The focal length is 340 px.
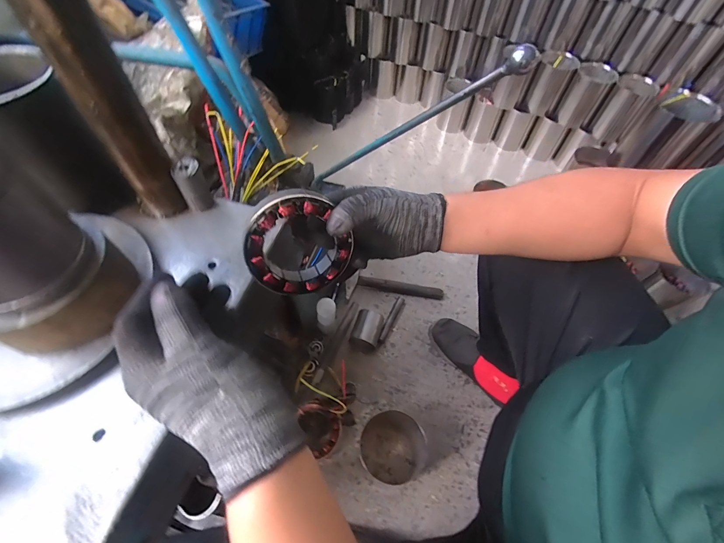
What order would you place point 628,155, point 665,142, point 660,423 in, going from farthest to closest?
point 628,155 → point 665,142 → point 660,423

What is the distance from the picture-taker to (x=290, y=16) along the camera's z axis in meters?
1.11

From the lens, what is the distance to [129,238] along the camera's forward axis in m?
0.47

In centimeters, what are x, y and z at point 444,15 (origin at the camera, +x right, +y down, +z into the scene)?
(29.9, -92.3, 123.3)

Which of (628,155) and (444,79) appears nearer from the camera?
(628,155)

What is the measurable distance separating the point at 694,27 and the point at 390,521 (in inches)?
57.58

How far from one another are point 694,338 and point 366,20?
1516 millimetres

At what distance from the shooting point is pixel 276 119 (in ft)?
4.30

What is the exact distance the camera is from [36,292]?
328 mm

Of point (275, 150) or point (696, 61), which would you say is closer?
point (275, 150)

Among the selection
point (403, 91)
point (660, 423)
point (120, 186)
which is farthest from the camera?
point (403, 91)

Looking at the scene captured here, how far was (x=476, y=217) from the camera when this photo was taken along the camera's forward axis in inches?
15.17

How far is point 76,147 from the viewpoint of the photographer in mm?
460

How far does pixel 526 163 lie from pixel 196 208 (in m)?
1.22

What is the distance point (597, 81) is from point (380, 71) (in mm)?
805

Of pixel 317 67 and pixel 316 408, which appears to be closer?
pixel 316 408

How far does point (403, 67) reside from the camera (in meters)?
1.43

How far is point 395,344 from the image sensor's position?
35.05 inches

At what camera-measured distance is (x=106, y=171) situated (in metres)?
0.50

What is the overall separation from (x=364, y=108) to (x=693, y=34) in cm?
105.5

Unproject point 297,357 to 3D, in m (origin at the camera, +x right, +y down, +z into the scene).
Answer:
(-0.157, 0.210, 0.831)

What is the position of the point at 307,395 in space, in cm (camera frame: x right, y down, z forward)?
(-12.5, 28.3, 78.3)

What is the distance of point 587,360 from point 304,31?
4.260ft
